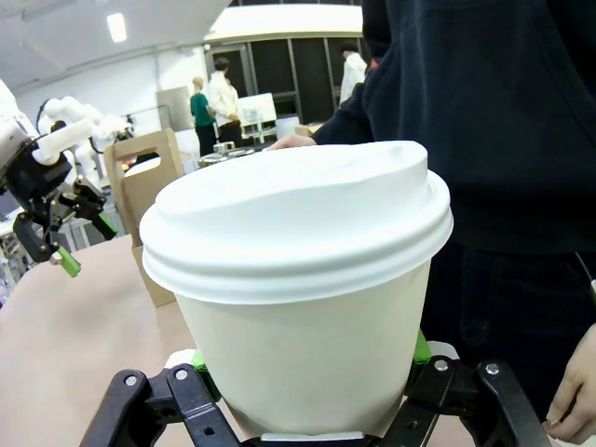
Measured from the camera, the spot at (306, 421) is 9 centimetres away.
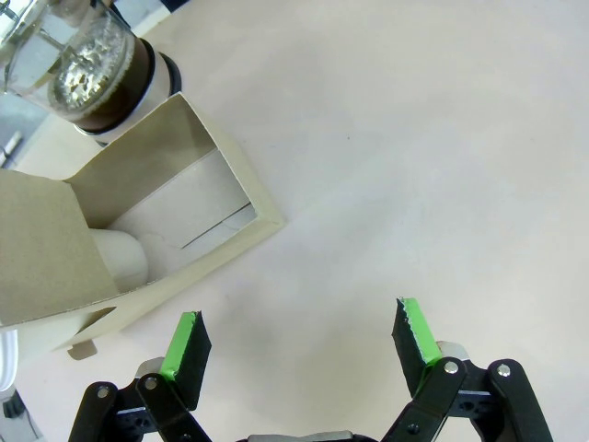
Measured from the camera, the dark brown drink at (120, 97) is 19 centimetres away.
